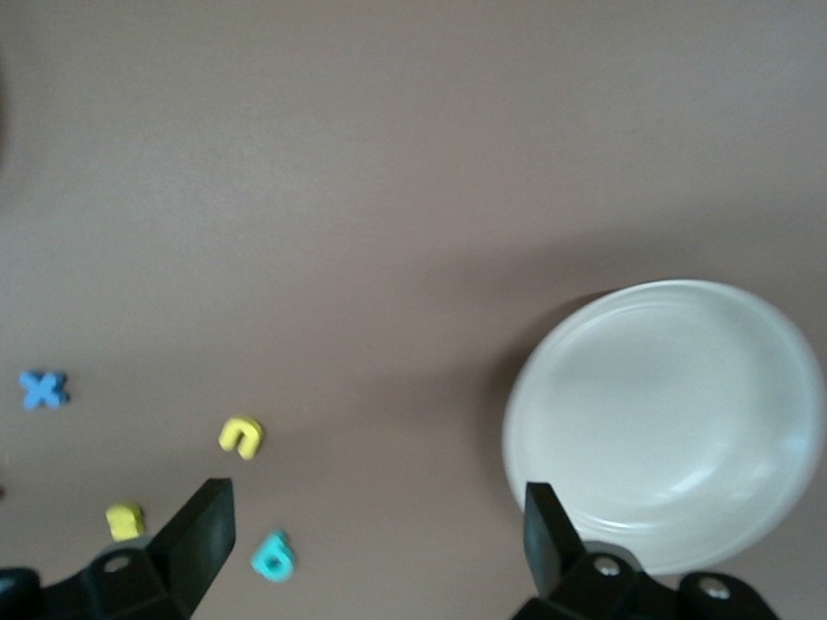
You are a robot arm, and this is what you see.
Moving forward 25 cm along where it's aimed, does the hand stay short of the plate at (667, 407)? No
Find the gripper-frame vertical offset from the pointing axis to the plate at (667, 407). Down: 2.4 cm
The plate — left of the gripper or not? No
